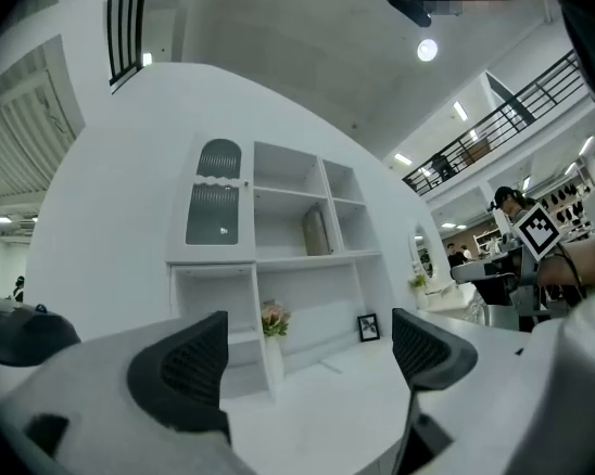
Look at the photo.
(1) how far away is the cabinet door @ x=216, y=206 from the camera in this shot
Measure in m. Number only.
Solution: 0.58
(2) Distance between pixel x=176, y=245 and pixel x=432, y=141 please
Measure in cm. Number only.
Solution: 735
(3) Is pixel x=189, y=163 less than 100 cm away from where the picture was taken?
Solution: Yes.
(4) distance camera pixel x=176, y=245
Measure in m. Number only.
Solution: 0.48
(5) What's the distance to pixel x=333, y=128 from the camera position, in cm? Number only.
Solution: 173
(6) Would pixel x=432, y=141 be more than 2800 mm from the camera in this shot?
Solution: Yes.
